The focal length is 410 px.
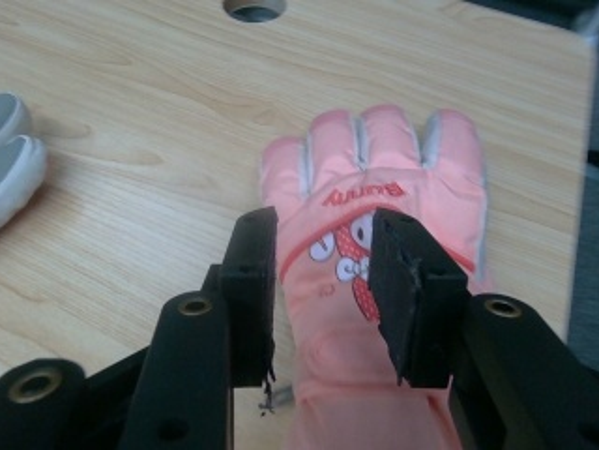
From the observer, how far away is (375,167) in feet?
0.589

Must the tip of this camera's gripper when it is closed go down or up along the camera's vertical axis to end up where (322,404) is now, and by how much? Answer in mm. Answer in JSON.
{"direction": "down", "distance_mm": 52}

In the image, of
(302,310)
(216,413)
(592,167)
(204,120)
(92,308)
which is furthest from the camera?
(592,167)

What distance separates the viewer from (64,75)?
0.858 ft

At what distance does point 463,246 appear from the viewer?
0.157m

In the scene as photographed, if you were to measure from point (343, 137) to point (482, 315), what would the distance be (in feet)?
0.473

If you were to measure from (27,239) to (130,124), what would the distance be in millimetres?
88

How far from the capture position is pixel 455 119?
204mm

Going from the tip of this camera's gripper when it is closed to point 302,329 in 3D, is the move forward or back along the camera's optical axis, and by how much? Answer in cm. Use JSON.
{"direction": "forward", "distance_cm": 4.3}

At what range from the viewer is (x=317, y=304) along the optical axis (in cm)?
15.8

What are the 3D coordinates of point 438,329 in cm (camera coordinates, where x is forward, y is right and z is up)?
(7.6, 2.6, -1.9)

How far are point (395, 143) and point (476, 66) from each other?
150mm

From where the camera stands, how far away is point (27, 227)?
20.3 cm

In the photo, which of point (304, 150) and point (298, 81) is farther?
point (298, 81)

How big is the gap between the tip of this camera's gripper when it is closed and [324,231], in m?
0.057

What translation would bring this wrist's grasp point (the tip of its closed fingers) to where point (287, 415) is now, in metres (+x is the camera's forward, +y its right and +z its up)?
(0.055, -0.010, -0.072)

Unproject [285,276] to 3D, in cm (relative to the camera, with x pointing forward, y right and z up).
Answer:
(17.2, -0.6, -2.2)

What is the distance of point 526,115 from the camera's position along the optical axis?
270mm

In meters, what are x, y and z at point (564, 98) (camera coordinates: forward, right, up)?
(0.281, 0.179, 0.086)

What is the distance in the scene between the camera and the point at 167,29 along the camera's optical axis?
0.962 feet

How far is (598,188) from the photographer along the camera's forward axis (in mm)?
1027

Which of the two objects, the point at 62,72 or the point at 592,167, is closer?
the point at 62,72

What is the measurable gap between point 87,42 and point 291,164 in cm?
19.5

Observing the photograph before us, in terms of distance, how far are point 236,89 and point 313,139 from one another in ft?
0.291

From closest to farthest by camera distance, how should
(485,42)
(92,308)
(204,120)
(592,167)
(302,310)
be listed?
(302,310) < (92,308) < (204,120) < (485,42) < (592,167)

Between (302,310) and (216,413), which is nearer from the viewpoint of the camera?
(216,413)
